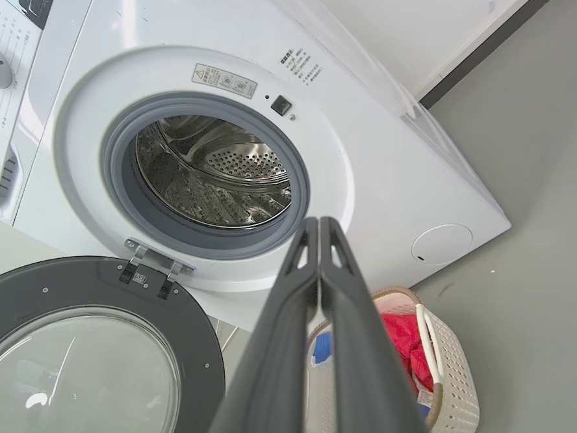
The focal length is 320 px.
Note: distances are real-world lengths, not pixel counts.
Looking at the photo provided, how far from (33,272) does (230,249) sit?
31.9 centimetres

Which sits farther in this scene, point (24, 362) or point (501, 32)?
point (501, 32)

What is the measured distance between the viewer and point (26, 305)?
0.52 metres

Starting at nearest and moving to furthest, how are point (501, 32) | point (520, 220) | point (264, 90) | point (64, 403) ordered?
point (264, 90), point (64, 403), point (520, 220), point (501, 32)

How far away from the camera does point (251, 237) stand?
670mm

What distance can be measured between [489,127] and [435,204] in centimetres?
39.9

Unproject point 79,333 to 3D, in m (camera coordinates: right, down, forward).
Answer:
(-0.331, 0.186, 0.533)

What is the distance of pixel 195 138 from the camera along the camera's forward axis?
2.996 ft

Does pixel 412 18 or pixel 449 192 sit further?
pixel 412 18

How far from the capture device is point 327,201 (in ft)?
1.82

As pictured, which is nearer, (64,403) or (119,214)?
(64,403)

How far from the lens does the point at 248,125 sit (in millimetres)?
471

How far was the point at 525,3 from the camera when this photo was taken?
79.0cm

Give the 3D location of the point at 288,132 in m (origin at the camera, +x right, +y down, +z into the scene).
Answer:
(-0.001, -0.125, 0.479)

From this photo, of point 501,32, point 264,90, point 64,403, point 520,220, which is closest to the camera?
point 264,90

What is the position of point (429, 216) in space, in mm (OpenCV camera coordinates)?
(244, -1, 542)

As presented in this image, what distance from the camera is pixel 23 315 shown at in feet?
1.68

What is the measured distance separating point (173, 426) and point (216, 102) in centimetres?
53.7

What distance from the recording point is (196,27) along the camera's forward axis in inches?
14.75

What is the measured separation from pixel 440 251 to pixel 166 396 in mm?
561

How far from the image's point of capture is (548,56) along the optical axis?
70.3 centimetres

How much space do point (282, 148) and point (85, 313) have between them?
423 mm

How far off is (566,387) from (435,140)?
412 mm
